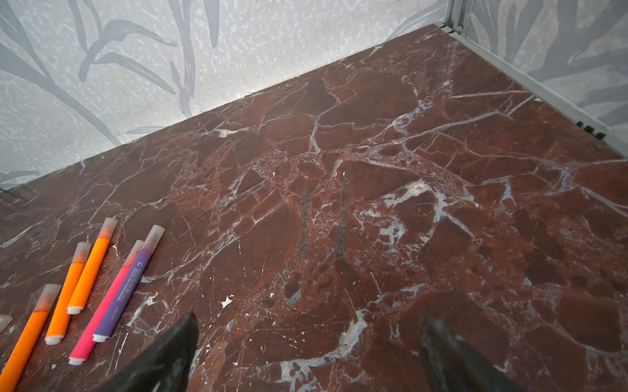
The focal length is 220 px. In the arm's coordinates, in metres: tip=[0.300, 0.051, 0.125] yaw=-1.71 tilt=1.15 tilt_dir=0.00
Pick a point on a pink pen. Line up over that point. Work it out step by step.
Pink pen: at (81, 351)
Spot straight below the gripper: (346, 351)
Gap right in the picture ≈ -0.285 m
Gap up in the picture ≈ 0.007 m
Picture right, in the arm's axes = (cos(yaw), sin(yaw)) = (cos(-1.71), sin(-1.71)) = (-0.139, -0.990)
Picture up, in the arm's axes = (-sin(yaw), cos(yaw)) = (0.990, -0.139)
Move = gap right × picture right + gap up × picture up = -0.285 × (-0.139, -0.990) + 0.007 × (0.990, -0.139) = (0.047, 0.281) m
Goal = tip + move = (0.300, 0.051) + (0.047, 0.281) = (0.347, 0.332) m
Length of the move = √(0.047² + 0.281²) = 0.285 m
Lined up to begin with (within 0.02 m)? 0.285 ≥ 0.02, so no
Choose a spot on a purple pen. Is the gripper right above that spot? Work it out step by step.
Purple pen: at (103, 332)
Spot straight below the gripper: (346, 351)
Gap right in the picture ≈ -0.266 m
Gap up in the picture ≈ 0.023 m
Picture right, in the arm's axes = (cos(yaw), sin(yaw)) = (cos(-1.71), sin(-1.71)) = (-0.139, -0.990)
Picture up, in the arm's axes = (-sin(yaw), cos(yaw)) = (0.990, -0.139)
Move = gap right × picture right + gap up × picture up = -0.266 × (-0.139, -0.990) + 0.023 × (0.990, -0.139) = (0.060, 0.260) m
Goal = tip + move = (0.300, 0.051) + (0.060, 0.260) = (0.360, 0.311) m
Length of the move = √(0.060² + 0.260²) = 0.267 m
Lined up (within 0.02 m)? 0.267 ≥ 0.02, so no
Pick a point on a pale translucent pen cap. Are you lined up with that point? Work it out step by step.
Pale translucent pen cap: at (158, 230)
Spot straight below the gripper: (346, 351)
Gap right in the picture ≈ -0.246 m
Gap up in the picture ≈ 0.141 m
Picture right, in the arm's axes = (cos(yaw), sin(yaw)) = (cos(-1.71), sin(-1.71)) = (-0.139, -0.990)
Picture up, in the arm's axes = (-sin(yaw), cos(yaw)) = (0.990, -0.139)
Move = gap right × picture right + gap up × picture up = -0.246 × (-0.139, -0.990) + 0.141 × (0.990, -0.139) = (0.174, 0.224) m
Goal = tip + move = (0.300, 0.051) + (0.174, 0.224) = (0.474, 0.275) m
Length of the move = √(0.174² + 0.224²) = 0.284 m
Lined up (within 0.02 m)? 0.284 ≥ 0.02, so no
